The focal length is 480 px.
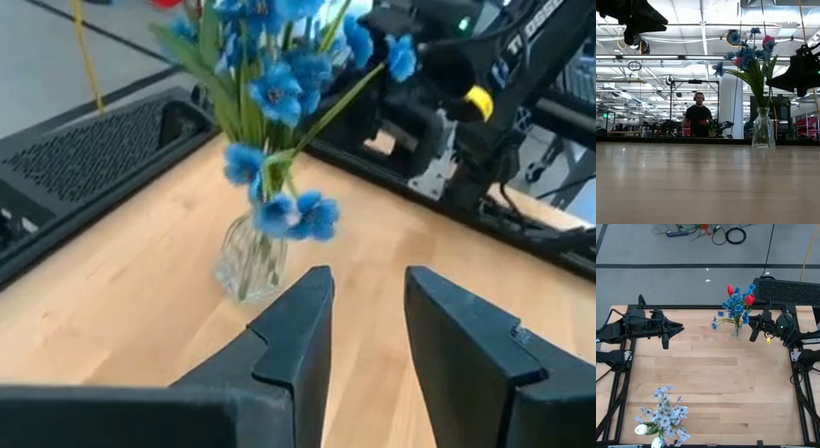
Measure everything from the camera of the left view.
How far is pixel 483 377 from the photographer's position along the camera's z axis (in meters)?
0.07

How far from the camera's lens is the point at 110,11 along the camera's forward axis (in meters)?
3.57

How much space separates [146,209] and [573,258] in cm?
60.3

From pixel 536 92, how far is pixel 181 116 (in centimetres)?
47.8

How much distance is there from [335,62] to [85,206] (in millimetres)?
326

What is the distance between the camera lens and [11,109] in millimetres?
2269

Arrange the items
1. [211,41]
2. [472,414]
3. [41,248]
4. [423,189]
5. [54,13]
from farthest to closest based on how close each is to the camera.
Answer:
[54,13] → [423,189] → [41,248] → [211,41] → [472,414]

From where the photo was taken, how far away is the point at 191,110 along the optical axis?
0.69 m

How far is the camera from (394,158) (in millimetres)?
426

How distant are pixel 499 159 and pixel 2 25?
322.7cm

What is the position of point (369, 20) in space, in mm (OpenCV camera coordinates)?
(61, -172, 394)

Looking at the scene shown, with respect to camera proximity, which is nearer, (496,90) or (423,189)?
(496,90)

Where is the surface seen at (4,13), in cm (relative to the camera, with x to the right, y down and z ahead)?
(-182.3, -130.8, 301.2)

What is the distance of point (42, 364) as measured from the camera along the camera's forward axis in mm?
385

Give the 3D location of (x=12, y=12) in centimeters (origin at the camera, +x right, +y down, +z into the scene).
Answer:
(-180.4, -133.8, 305.5)

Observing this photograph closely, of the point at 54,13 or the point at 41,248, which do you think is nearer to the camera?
the point at 41,248

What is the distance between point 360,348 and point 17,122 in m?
2.26

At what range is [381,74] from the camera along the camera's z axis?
39.9 cm

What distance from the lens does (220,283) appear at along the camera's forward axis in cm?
50.0

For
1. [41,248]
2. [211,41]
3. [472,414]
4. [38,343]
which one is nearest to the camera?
[472,414]

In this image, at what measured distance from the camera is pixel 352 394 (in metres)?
0.43

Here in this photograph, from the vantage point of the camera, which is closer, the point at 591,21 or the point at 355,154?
the point at 591,21

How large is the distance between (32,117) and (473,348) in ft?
8.46
